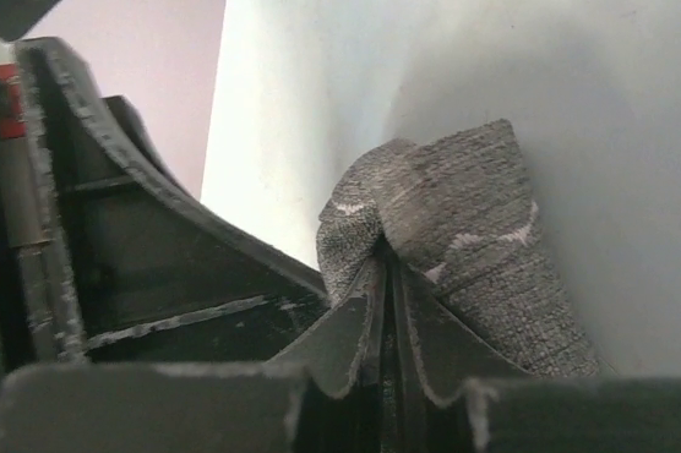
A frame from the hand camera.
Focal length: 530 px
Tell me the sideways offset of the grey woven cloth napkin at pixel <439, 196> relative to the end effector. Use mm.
11 millimeters to the right.
